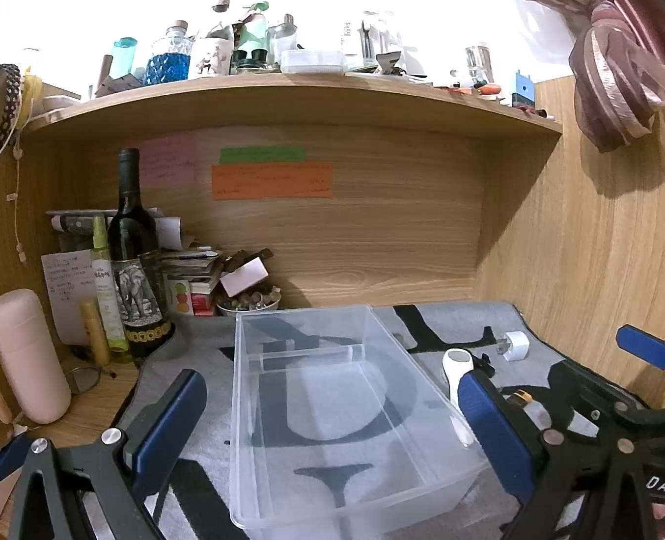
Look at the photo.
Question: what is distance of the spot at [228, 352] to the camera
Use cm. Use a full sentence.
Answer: The spot at [228, 352] sits 38.6 cm from the camera.

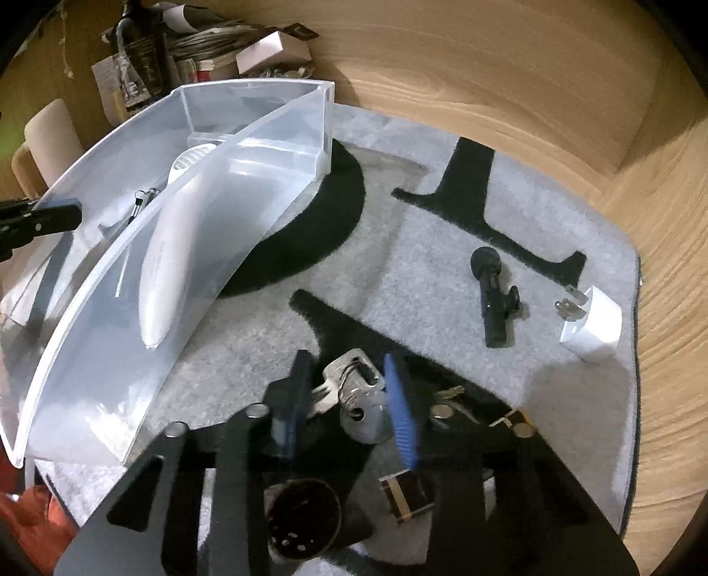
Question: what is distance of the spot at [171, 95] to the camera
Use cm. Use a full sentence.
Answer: The spot at [171, 95] sits 16.0 cm from the camera.

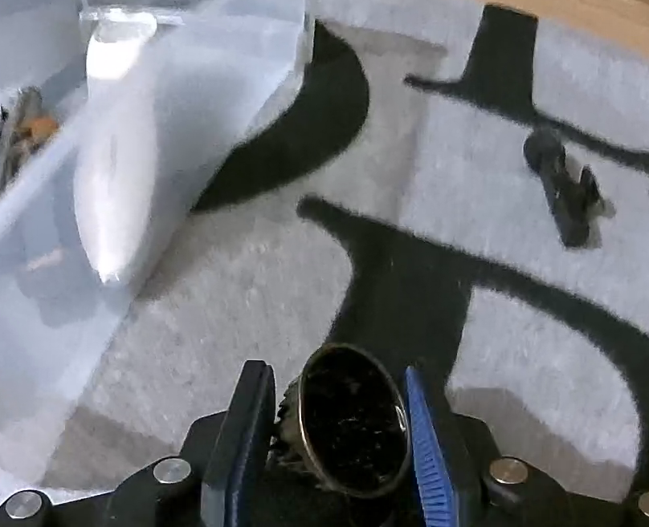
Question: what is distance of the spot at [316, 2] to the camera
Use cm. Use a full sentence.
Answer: The spot at [316, 2] sits 30.9 cm from the camera.

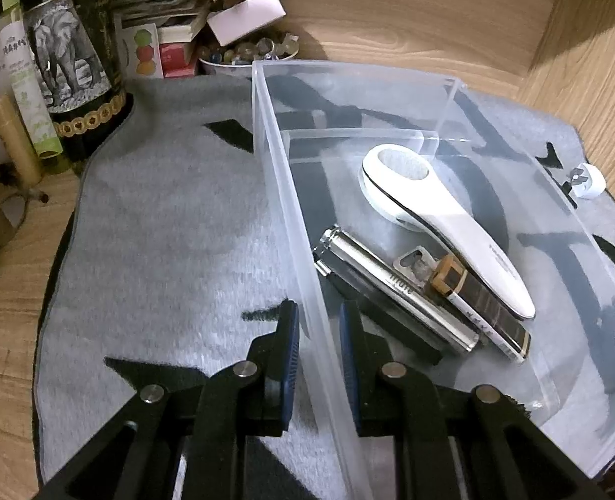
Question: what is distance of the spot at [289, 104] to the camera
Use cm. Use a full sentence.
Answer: The spot at [289, 104] sits 19.1 cm from the camera.

